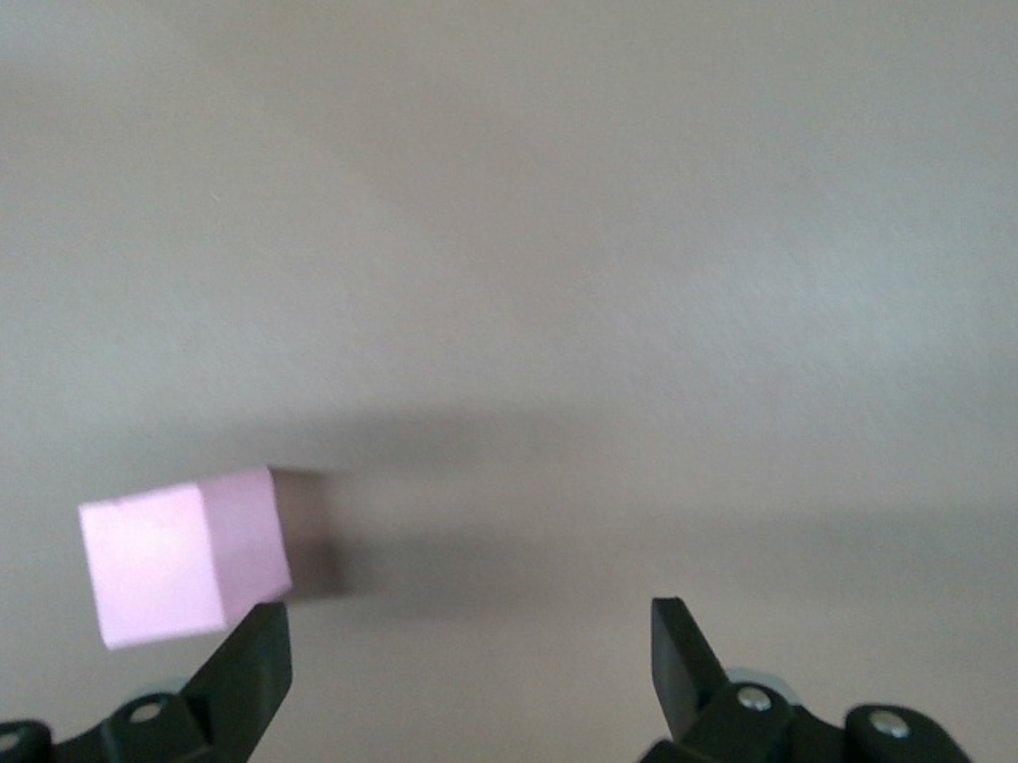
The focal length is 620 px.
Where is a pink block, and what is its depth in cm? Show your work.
Location: (185, 557)
Edge pixels: (173, 486), (201, 631)
Apparent size = √((201 − 173)² + (631 − 486)²) = 148 px
Actual size ≈ 6.4 cm
Depth = focal length × actual size ÷ apparent size = 620 × 6.4 ÷ 148 = 26.8 cm
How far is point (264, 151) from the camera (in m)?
0.314
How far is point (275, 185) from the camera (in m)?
0.313
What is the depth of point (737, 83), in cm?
28.1
